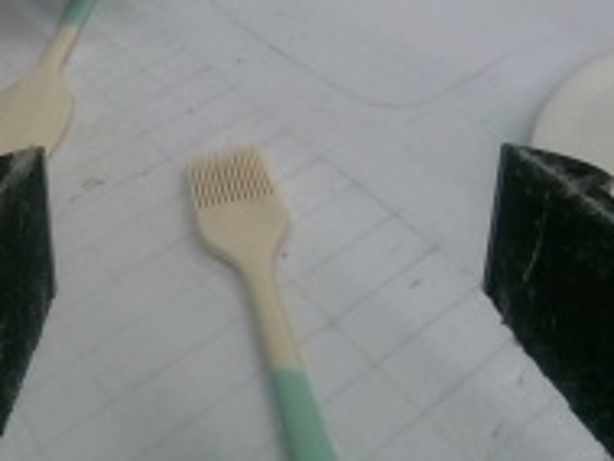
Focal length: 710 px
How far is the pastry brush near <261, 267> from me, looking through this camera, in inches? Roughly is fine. It's roughly 9 in from the lens.
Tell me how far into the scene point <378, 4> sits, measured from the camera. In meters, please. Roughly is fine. Point <378, 4> sits about 0.35 m away.
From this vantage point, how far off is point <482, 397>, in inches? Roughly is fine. It's roughly 9 in from the lens.
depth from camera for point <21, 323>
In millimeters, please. It's 84 mm away.
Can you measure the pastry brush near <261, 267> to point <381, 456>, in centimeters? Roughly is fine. It comes to 7 cm.
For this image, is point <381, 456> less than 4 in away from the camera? nope
